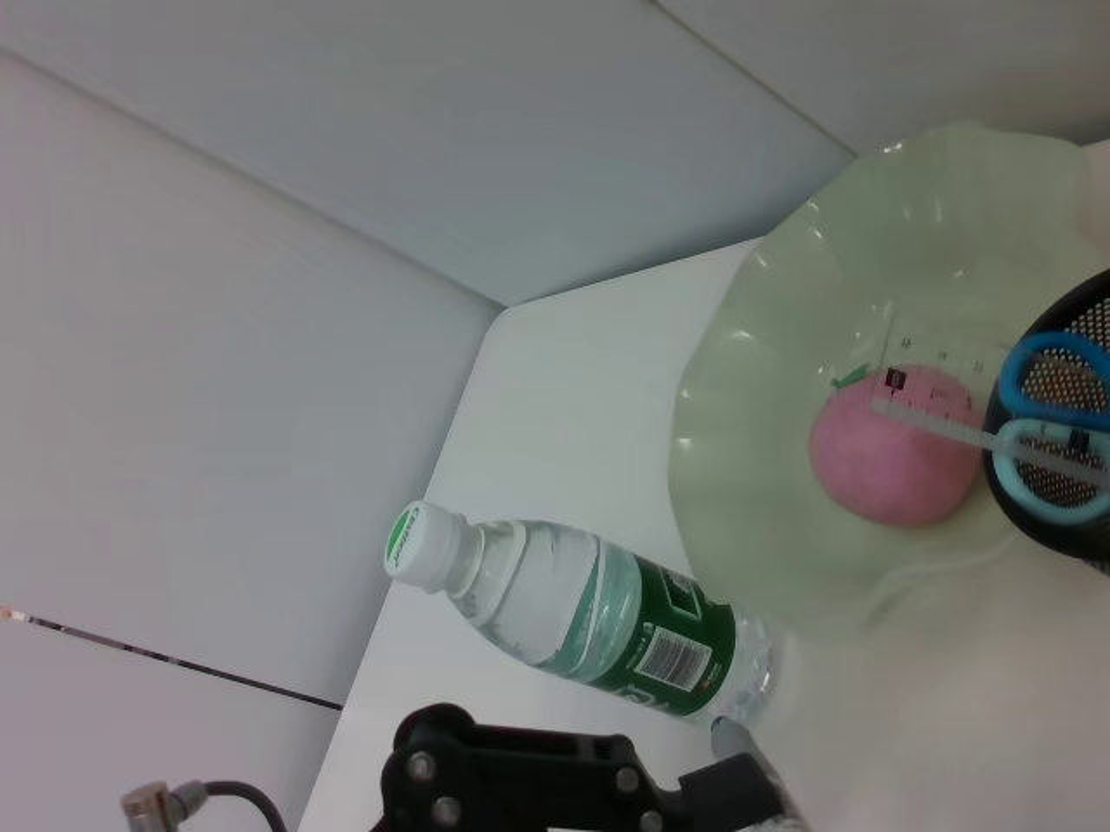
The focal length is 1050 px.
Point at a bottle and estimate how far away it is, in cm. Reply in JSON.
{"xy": [590, 614], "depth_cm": 41.6}
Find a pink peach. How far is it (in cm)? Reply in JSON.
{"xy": [885, 458], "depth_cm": 39.0}
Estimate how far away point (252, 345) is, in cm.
79.9
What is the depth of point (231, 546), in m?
0.801
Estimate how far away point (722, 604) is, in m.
0.431
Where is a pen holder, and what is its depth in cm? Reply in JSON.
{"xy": [1079, 316], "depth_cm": 28.8}
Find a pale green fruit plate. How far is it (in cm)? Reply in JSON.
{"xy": [781, 347], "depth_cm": 49.8}
